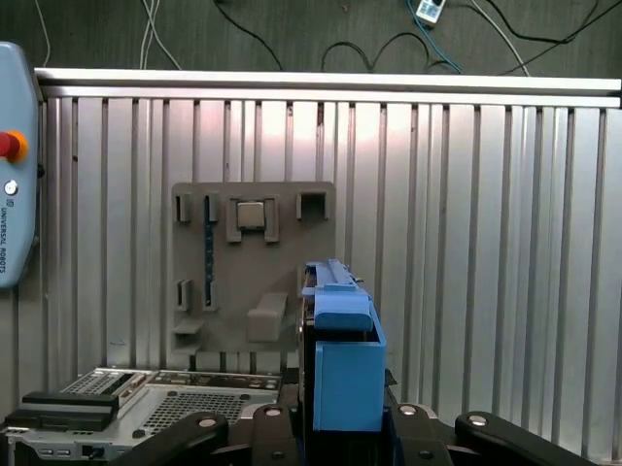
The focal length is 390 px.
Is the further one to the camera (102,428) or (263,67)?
(263,67)

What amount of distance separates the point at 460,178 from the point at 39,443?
1.723ft

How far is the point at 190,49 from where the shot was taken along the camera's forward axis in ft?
4.345

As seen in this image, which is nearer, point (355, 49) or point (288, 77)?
point (288, 77)

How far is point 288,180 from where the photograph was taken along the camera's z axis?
0.497m

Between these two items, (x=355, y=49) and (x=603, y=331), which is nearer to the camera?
(x=603, y=331)

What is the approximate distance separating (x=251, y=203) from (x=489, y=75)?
120.0cm

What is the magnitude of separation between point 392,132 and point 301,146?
117 mm

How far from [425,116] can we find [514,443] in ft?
1.496

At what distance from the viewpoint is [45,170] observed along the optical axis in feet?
1.651

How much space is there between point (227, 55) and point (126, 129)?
959mm

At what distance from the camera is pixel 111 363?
19.96 inches

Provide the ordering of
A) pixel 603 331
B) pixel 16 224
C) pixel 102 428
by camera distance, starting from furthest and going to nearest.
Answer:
pixel 603 331
pixel 16 224
pixel 102 428

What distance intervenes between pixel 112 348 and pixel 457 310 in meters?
0.456

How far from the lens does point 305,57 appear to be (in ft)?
4.324

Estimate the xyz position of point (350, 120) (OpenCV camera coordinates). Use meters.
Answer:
(0.054, -0.150, 0.496)

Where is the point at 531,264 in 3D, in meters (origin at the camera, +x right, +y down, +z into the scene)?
(0.288, 0.035, 0.496)

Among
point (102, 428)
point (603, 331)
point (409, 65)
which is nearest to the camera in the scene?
point (102, 428)

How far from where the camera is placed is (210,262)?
0.483 m

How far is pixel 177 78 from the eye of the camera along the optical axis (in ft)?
1.616

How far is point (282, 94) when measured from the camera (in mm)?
493

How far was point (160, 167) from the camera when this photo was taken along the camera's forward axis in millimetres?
499

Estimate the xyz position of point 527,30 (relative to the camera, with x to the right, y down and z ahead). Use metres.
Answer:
(0.748, -0.709, 1.304)
